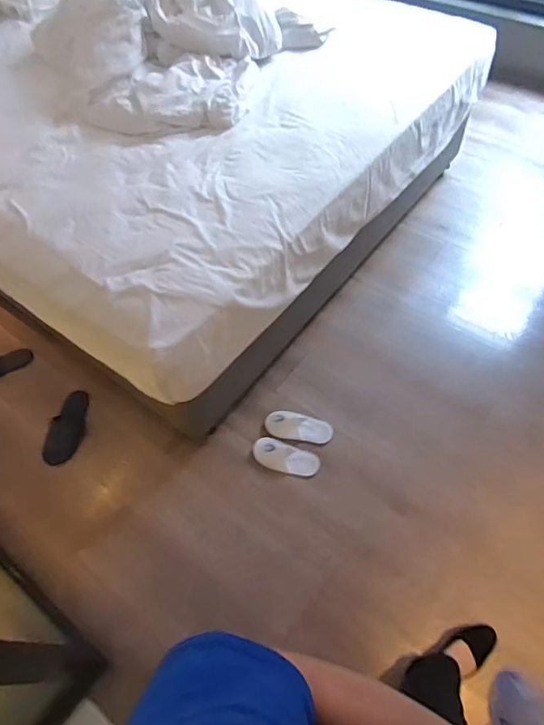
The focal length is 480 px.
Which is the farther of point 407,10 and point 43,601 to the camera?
point 407,10

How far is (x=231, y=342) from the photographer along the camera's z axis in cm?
131.7

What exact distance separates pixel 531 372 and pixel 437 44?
4.143 ft

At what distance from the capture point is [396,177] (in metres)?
1.686

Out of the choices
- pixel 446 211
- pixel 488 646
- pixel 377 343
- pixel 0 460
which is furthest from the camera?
pixel 446 211

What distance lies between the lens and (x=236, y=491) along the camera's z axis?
1.497 meters

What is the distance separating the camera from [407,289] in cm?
193.0

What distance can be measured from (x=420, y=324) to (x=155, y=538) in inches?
48.34

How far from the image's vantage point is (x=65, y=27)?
182.1 cm

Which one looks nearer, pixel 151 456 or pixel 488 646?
pixel 488 646

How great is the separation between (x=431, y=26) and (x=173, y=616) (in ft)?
7.354

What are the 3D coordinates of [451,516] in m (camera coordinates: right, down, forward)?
(0.548, 0.470, 1.432)

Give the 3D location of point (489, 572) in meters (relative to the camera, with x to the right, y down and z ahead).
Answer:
(0.627, 0.605, 1.346)

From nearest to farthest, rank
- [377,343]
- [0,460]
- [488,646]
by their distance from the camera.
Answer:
[488,646], [0,460], [377,343]

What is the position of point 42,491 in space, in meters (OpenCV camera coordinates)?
(-0.702, 0.394, 1.459)

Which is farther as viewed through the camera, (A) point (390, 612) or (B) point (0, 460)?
(B) point (0, 460)

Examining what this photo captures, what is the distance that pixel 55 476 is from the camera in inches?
58.91

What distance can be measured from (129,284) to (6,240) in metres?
0.432

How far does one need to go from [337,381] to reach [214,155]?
0.849 m

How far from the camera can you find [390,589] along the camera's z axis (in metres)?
1.336

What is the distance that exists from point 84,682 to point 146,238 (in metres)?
1.122

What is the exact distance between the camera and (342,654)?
4.044 ft

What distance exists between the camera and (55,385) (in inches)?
67.09
